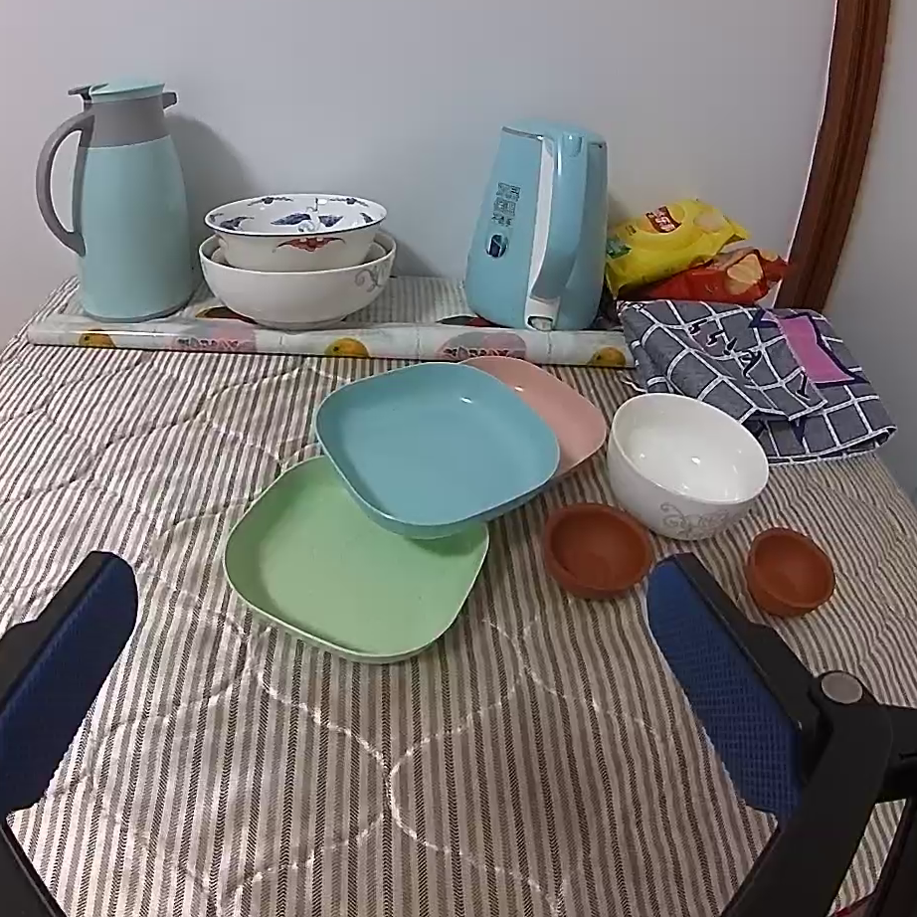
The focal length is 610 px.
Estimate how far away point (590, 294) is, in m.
0.593
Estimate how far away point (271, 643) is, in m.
0.318
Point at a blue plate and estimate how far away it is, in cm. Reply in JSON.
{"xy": [440, 448], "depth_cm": 40.9}
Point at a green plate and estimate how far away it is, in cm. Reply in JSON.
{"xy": [362, 592], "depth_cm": 35.0}
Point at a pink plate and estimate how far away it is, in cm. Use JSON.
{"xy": [566, 412], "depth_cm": 48.5}
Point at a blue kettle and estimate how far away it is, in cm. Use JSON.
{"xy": [130, 205], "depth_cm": 53.6}
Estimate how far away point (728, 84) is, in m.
0.606
